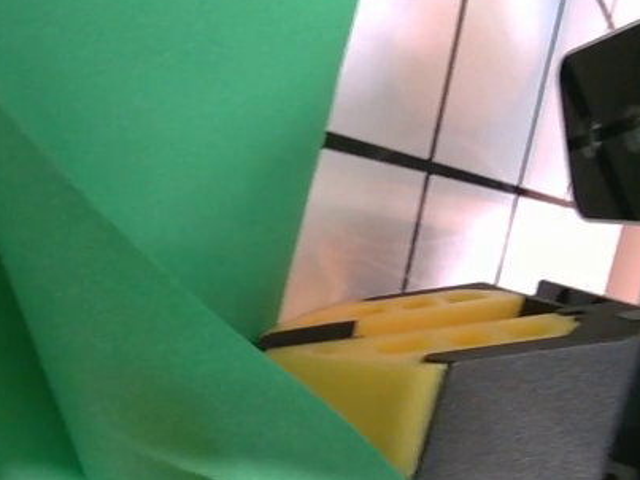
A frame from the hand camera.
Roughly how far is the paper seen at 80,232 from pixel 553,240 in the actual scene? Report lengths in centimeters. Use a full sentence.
The distance of the paper seen at 80,232 from pixel 553,240 is about 32.3 cm.
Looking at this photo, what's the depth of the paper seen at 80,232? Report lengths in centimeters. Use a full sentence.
The depth of the paper seen at 80,232 is 8.1 cm.
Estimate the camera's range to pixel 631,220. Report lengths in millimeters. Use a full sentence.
The z-distance from the camera to pixel 631,220 is 140 mm.
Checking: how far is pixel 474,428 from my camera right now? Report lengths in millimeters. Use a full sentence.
The estimated depth of pixel 474,428 from the camera is 100 mm.
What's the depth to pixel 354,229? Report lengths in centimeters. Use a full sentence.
Pixel 354,229 has a depth from the camera of 16.0 cm.
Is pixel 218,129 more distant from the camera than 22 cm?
No.
